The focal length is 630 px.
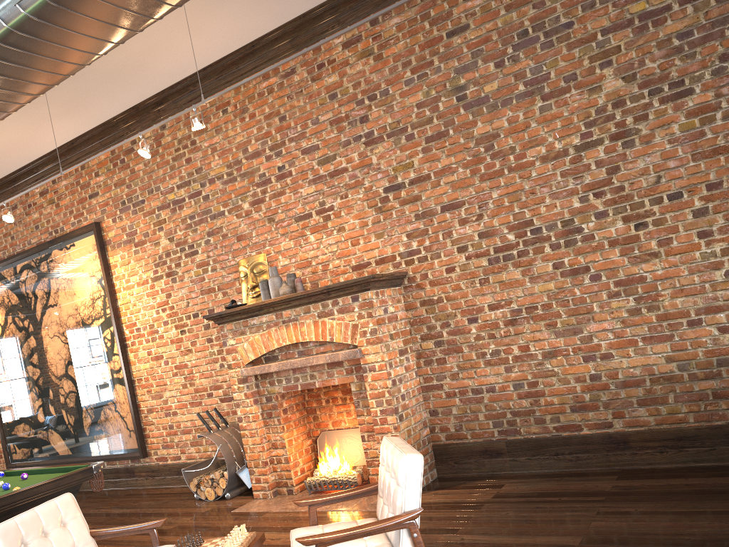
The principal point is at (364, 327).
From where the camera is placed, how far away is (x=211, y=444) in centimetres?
731

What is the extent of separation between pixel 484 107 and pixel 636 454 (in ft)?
9.89

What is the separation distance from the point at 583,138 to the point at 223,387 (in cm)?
450

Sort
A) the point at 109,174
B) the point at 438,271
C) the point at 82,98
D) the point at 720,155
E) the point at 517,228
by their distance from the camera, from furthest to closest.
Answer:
the point at 109,174 > the point at 82,98 > the point at 438,271 > the point at 517,228 > the point at 720,155

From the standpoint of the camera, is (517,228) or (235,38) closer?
(517,228)

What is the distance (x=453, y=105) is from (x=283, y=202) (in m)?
1.98

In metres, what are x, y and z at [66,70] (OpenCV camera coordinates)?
(-2.10, -1.81, 4.46)

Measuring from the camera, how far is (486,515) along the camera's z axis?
452 centimetres

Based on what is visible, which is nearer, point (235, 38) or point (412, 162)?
point (412, 162)

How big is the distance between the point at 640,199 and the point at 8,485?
5.29 meters

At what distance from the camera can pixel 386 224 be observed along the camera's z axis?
579cm

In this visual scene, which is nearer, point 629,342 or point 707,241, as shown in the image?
point 707,241

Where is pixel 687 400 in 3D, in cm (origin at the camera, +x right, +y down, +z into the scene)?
(238, 54, 465)

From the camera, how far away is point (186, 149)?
6986 millimetres

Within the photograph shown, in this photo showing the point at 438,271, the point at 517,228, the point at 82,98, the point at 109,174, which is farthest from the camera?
the point at 109,174

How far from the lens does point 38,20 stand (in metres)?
3.76

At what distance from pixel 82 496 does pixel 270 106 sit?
562cm

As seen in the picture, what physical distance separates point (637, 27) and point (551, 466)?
3405 millimetres

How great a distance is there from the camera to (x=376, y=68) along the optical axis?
5663 mm

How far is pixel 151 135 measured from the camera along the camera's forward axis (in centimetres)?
724

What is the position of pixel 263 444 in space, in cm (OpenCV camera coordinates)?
(-99, 114, 620)

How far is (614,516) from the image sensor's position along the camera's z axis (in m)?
4.03

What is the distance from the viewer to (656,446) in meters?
4.79
